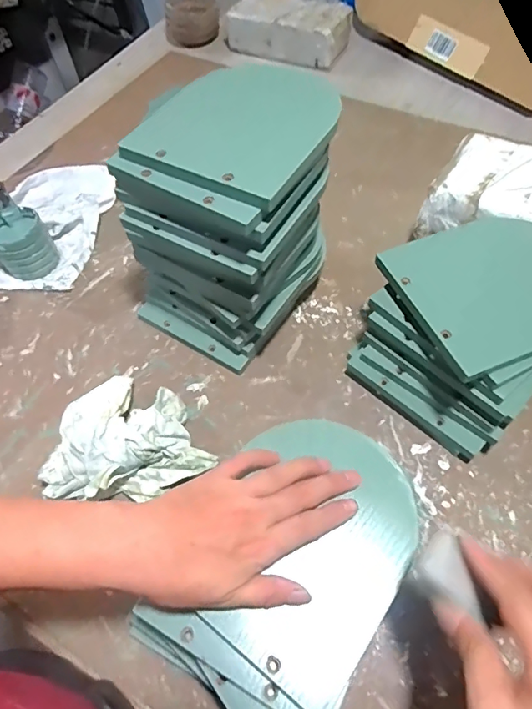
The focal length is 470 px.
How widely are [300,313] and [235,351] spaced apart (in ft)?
0.327

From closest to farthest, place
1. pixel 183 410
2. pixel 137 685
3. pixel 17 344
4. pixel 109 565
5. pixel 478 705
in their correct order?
1. pixel 478 705
2. pixel 109 565
3. pixel 137 685
4. pixel 183 410
5. pixel 17 344

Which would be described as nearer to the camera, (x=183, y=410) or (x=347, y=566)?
(x=347, y=566)

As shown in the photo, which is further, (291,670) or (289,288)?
(289,288)

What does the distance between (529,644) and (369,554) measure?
0.368 feet

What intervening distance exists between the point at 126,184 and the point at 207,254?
0.308 feet

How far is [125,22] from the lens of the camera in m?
1.489

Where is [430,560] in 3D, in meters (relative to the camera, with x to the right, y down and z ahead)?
(0.098, 0.122, 0.276)

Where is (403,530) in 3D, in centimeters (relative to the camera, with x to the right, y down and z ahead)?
(9.8, 12.6, 33.1)

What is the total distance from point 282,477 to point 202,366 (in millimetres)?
210

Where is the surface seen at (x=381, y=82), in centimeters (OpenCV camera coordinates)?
(19.7, -46.4, 80.9)

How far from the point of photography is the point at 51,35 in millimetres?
1624

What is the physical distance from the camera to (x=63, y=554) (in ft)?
0.863

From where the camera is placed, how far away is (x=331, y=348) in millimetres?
520

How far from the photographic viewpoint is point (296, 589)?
296 millimetres

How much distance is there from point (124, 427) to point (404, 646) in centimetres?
29.6

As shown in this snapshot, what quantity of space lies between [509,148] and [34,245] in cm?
55.5

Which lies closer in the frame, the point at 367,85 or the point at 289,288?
the point at 289,288

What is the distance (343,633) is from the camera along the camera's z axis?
297 millimetres

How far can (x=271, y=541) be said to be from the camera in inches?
12.08

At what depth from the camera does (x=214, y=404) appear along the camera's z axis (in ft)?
1.598

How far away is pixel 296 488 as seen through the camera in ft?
1.080

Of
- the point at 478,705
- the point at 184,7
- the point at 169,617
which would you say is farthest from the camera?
the point at 184,7
